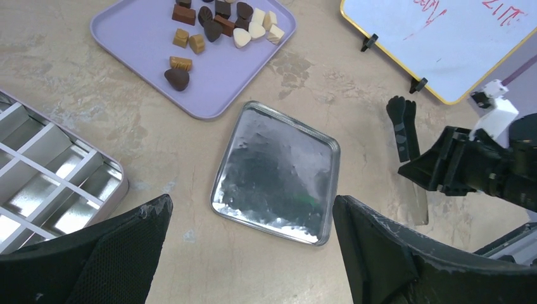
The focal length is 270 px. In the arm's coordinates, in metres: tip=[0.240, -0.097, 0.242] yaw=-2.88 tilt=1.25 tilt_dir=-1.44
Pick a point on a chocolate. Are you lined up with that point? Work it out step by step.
Chocolate: pixel (178, 77)
Where the gripper would land if lowered straight down: (198, 238)
Gap right in the image ≈ -0.056 m
Gap up in the image ≈ 0.214 m
Image right, in the arm's axes = (cos(yaw), sin(yaw)) = (cos(-2.88), sin(-2.88)) = (-0.966, -0.259)
Image up, in the arm's axes = (-sin(yaw), cos(yaw)) = (0.259, -0.966)
Move = gap right × image right + gap up × image up = -0.056 × (-0.966, -0.259) + 0.214 × (0.259, -0.966) = (0.110, -0.192) m
New position = tip + move = (0.240, -0.097) + (0.110, -0.192) = (0.350, -0.289) m
Length of the move = √(0.110² + (-0.192)²) = 0.221 m
Lined up (within 0.02 m)? 0.221 ≥ 0.02, so no
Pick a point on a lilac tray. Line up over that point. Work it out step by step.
Lilac tray: pixel (133, 28)
Where the gripper would land if lowered straight down: (198, 238)
Gap right in the image ≈ -0.130 m
Gap up in the image ≈ 0.295 m
Image right, in the arm's axes = (cos(yaw), sin(yaw)) = (cos(-2.88), sin(-2.88)) = (-0.966, -0.259)
Image up, in the arm's axes = (-sin(yaw), cos(yaw)) = (0.259, -0.966)
Move = gap right × image right + gap up × image up = -0.130 × (-0.966, -0.259) + 0.295 × (0.259, -0.966) = (0.202, -0.251) m
New position = tip + move = (0.240, -0.097) + (0.202, -0.251) = (0.442, -0.348) m
Length of the move = √(0.202² + (-0.251)²) = 0.322 m
Lined up before the move (within 0.02 m)? 0.322 ≥ 0.02, so no
